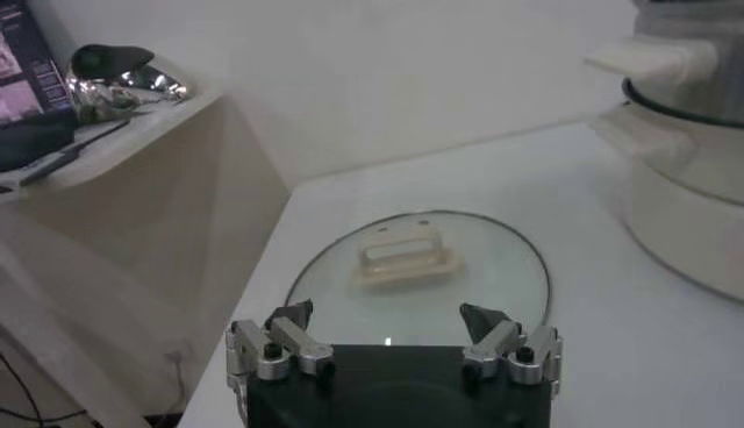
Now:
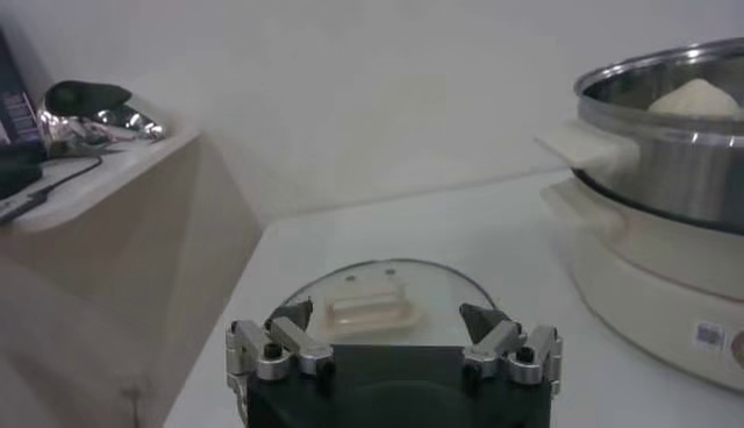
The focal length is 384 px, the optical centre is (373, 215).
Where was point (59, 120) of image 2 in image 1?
[87, 86]
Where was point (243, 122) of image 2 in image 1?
[266, 80]
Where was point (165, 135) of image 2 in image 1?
[189, 95]
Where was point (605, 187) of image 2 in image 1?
[669, 108]
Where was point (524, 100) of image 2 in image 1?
[564, 39]
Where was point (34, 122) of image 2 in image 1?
[63, 90]
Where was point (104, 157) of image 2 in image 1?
[131, 118]
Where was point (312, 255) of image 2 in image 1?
[342, 212]
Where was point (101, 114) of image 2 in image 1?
[126, 76]
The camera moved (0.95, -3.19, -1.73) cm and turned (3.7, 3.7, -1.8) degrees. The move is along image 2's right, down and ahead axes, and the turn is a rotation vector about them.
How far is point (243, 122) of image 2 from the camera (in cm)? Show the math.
In image 1: (266, 80)
Lens distortion: small
Corrected for the turn = (266, 80) rotated by (-3.7, -3.7, 1.8) degrees = (245, 101)
Disparity in y = 101 − 122 = -21 px
Pixels from centre = 101 − 215 = -114 px
Depth = (focal length × move down − pixels from centre × move ahead) ÷ disparity = (384 × (-3.19) − (-114) × (-1.73)) ÷ (-21) = (-1224.96 − 197.22) ÷ (-21) = -1422.18 ÷ (-21) = 67.7 cm
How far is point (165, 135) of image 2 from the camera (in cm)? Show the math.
In image 1: (189, 95)
Lens distortion: small
Corrected for the turn = (189, 95) rotated by (-3.7, -3.7, 1.8) degrees = (165, 112)
Disparity in y = 112 − 135 = -23 px
Pixels from centre = 112 − 215 = -103 px
Depth = (focal length × move down − pixels from centre × move ahead) ÷ disparity = (384 × (-3.19) − (-103) × (-1.73)) ÷ (-23) = (-1224.96 − 178.19) ÷ (-23) = -1403.15 ÷ (-23) = 61.0 cm
